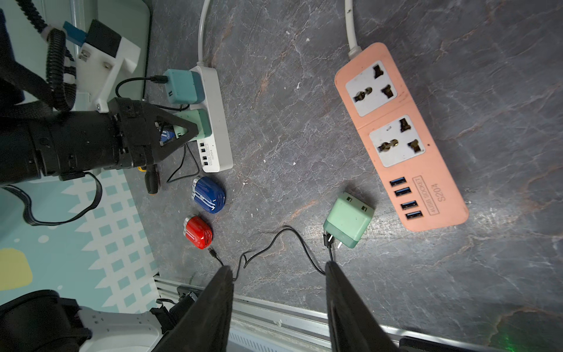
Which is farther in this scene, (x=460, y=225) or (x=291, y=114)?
(x=291, y=114)

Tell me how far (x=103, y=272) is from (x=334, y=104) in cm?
86.6

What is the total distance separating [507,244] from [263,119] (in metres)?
0.28

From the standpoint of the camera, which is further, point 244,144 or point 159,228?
point 159,228

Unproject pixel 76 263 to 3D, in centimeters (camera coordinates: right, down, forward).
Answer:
(-62.8, 27.1, 61.5)

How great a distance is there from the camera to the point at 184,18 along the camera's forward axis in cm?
34.4

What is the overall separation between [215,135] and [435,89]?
0.29 metres

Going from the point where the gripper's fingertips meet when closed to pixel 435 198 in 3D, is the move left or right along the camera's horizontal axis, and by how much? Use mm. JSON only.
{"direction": "right", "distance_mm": 136}

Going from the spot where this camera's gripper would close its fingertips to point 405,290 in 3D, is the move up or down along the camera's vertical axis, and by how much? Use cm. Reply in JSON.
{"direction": "down", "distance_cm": 8.0}

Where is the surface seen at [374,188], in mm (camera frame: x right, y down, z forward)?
(111, 19, 224)

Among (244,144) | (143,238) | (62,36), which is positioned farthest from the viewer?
(143,238)

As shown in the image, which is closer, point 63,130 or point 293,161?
point 63,130

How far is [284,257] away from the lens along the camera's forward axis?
327mm

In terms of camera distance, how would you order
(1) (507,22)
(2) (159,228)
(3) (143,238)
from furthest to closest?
1. (3) (143,238)
2. (2) (159,228)
3. (1) (507,22)

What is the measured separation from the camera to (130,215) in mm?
748

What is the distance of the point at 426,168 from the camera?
0.17 meters

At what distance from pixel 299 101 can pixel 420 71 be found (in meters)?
0.13

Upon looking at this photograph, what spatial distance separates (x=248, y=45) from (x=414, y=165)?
9.95 inches

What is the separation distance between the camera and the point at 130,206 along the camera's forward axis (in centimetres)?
75.4

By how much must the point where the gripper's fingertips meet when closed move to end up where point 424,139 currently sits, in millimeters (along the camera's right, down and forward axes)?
(123, -75, 70)

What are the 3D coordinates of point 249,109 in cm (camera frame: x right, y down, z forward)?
(-4.2, -8.8, 30.3)

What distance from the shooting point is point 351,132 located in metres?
0.23

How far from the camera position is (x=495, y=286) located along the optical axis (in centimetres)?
18.2

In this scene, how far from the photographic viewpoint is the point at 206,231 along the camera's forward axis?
1.392 feet

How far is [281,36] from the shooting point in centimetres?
24.9

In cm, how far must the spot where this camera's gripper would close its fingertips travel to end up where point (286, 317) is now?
32.8

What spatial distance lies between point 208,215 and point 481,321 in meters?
0.43
